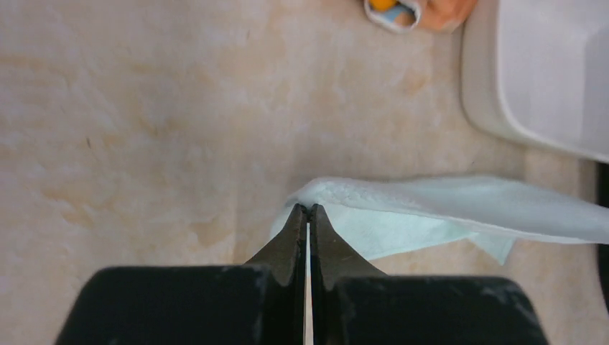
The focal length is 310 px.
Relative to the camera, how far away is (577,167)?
545mm

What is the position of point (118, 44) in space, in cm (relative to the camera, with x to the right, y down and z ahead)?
(-17.7, -11.9, 28.4)

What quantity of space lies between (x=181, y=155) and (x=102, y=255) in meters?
0.11

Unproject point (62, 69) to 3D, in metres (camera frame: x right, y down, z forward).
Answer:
(-0.216, -0.090, 0.267)

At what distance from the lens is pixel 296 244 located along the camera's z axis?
3.74 inches

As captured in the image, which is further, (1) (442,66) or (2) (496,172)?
(2) (496,172)

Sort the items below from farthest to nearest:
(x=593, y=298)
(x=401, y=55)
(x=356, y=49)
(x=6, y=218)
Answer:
1. (x=593, y=298)
2. (x=401, y=55)
3. (x=356, y=49)
4. (x=6, y=218)

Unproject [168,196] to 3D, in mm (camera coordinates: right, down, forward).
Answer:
(-135, 23, 296)

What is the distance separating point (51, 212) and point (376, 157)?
0.33 meters

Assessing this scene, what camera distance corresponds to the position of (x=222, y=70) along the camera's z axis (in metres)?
0.32

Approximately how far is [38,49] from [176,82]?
0.11 meters

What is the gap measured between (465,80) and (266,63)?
0.912 feet

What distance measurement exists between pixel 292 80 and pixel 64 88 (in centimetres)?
21.2

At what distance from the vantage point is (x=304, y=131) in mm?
351

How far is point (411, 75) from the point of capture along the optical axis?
0.41 m

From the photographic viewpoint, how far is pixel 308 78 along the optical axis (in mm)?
355

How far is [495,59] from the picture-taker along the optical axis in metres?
0.36

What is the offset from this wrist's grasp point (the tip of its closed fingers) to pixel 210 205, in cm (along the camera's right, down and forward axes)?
(-10.0, 1.4, 16.1)

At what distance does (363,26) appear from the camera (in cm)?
38.5

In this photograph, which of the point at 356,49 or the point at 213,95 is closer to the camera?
the point at 213,95

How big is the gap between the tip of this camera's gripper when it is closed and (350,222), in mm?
201

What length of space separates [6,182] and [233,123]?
192mm

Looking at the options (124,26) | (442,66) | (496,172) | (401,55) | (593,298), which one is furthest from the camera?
(593,298)

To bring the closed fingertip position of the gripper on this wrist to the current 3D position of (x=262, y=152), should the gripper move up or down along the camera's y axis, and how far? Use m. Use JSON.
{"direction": "up", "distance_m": 0.040}

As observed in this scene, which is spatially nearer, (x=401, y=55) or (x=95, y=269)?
(x=95, y=269)

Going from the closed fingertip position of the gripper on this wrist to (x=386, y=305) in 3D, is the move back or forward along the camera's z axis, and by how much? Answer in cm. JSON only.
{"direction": "back", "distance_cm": 11.8}

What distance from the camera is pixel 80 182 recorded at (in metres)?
0.27
